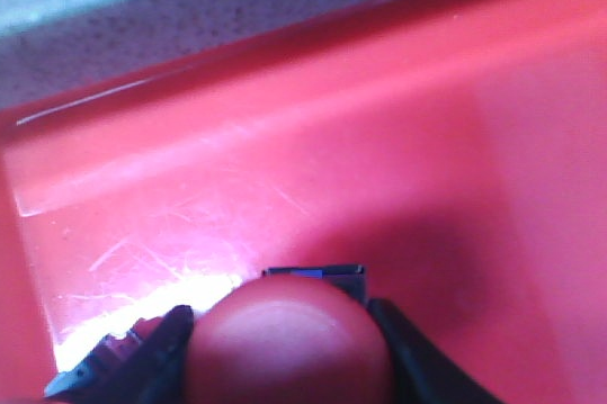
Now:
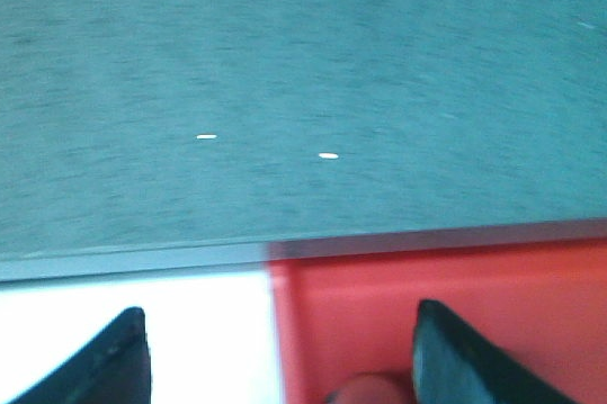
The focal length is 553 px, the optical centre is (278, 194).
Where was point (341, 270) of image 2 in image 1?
[85, 132]
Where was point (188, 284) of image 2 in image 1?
out of view
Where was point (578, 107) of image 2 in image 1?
out of view
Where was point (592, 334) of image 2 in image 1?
[574, 155]
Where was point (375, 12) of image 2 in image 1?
out of view
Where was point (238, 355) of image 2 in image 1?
out of view
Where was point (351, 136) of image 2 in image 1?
out of view
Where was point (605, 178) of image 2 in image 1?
out of view
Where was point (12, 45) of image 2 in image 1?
out of view
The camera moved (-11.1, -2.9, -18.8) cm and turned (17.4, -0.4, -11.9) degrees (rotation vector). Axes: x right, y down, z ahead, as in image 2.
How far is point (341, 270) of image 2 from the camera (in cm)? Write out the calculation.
Match in image 1: (85, 132)
Lens distortion: small
Corrected for the turn = (85, 132) rotated by (-17.4, 0.4, 11.9) degrees = (88, 262)
Shift in x = 88 - 341 = -253 px
Pixels from centre = 88 - 278 = -190 px
Depth = (focal length · move right - pixels from centre · move ahead) / shift = (553 · (-11.1) - (-190) · (-18.8)) / (-253) = (-6138.3 - 3572) / (-253) = -9710.3 / (-253) = 38.4 cm
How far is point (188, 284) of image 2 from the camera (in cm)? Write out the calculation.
Match in image 1: out of view, so can't triangulate
Depth by eye ≈ 38.4 cm
